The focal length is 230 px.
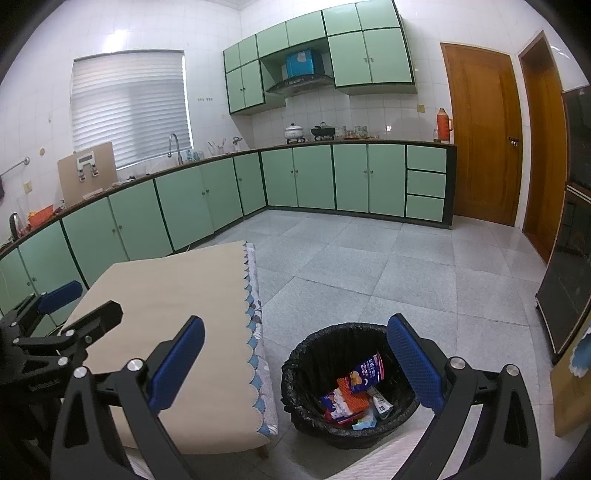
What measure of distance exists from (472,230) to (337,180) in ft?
4.84

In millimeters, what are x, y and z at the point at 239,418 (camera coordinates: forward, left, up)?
(212, 69, -201)

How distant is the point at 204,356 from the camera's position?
0.30 m

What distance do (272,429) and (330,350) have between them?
0.43 m

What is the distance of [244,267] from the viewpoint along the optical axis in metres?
0.54

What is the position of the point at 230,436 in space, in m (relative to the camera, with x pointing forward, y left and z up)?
(0.193, 0.077, -0.219)

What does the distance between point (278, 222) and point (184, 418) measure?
7.351 ft

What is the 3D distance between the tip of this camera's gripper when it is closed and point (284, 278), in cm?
129.1

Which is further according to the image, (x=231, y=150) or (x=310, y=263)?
(x=231, y=150)

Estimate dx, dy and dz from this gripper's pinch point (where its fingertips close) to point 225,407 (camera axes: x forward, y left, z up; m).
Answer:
(0.096, 0.090, -0.159)

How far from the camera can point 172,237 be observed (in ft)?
5.96

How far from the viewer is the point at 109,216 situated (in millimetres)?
1287

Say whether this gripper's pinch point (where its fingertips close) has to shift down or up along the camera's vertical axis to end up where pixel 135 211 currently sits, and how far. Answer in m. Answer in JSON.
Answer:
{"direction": "up", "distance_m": 0.362}

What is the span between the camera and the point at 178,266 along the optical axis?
585 mm

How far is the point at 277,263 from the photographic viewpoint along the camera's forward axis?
5.230 ft

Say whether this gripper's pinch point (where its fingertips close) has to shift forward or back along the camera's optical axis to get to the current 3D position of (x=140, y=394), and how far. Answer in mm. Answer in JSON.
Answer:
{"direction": "back", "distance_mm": 79}

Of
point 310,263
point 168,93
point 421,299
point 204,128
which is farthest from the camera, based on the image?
point 204,128

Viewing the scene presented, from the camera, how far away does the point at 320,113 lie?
8.099 feet

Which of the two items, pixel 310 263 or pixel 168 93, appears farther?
pixel 168 93

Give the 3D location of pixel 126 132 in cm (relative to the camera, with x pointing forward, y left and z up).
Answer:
(158.2, 172.8, 121.8)

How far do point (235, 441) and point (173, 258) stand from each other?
1.929 ft

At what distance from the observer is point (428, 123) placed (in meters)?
1.86

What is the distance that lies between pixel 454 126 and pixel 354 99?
1199mm

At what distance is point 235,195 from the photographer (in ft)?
7.82

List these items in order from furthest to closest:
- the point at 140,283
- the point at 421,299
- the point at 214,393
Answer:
1. the point at 421,299
2. the point at 140,283
3. the point at 214,393

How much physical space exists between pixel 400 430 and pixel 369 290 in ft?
2.60

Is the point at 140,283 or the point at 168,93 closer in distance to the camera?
the point at 140,283
